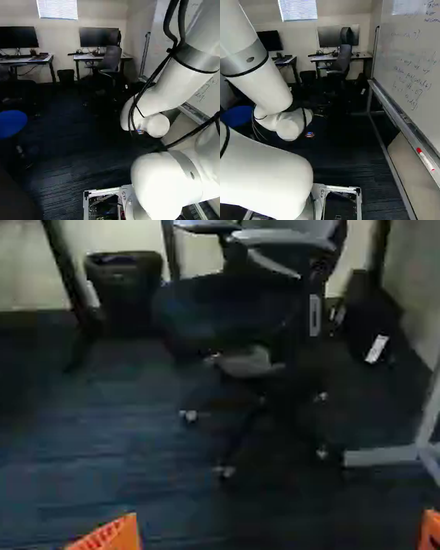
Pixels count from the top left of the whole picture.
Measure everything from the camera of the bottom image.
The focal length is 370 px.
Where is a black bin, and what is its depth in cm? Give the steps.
Position in the image: (123, 287)
Opposite edges: (124, 251), (124, 337)
Apparent size = 337 - 251 = 86 px
Real size ≈ 43.8 cm
Depth = focal length * real size / apparent size = 370 * 43.8 / 86 = 188.4 cm
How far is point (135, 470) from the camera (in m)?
1.322
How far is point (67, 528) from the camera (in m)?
1.139
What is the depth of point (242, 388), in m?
1.688
